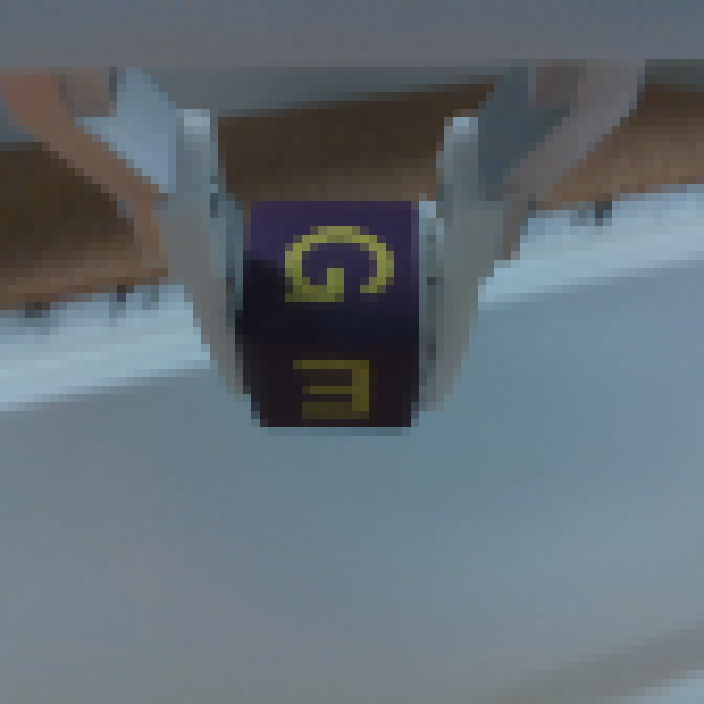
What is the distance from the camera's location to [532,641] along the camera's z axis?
352mm

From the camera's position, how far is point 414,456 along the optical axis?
31.3 centimetres

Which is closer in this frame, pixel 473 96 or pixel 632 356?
pixel 632 356

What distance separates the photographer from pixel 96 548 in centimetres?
29.5

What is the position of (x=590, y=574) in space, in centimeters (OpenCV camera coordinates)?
(9.1, 8.7, 34.9)

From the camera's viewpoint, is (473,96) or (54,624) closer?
(54,624)

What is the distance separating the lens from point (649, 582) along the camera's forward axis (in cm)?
35.8

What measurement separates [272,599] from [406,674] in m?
0.066

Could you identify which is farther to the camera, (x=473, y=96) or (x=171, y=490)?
(x=473, y=96)

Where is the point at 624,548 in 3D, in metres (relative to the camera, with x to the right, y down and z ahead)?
(0.104, 0.077, 0.350)

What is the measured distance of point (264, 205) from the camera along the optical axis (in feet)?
0.587

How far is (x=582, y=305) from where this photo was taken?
31.4 centimetres

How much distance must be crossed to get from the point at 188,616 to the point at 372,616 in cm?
6.8

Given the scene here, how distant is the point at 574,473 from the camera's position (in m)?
0.333

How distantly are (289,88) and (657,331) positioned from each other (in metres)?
0.337

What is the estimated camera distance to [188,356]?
28.6 centimetres

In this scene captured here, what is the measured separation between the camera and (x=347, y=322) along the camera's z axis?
17.3 centimetres

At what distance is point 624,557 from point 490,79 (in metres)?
0.353

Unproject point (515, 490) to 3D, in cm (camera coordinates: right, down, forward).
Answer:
(5.8, 5.1, 32.8)

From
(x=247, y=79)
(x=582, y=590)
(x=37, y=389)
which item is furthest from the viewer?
(x=247, y=79)

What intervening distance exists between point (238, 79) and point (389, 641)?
375mm

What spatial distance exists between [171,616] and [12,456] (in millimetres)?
81

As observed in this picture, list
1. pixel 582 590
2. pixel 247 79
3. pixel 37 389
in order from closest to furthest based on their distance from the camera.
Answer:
pixel 37 389
pixel 582 590
pixel 247 79
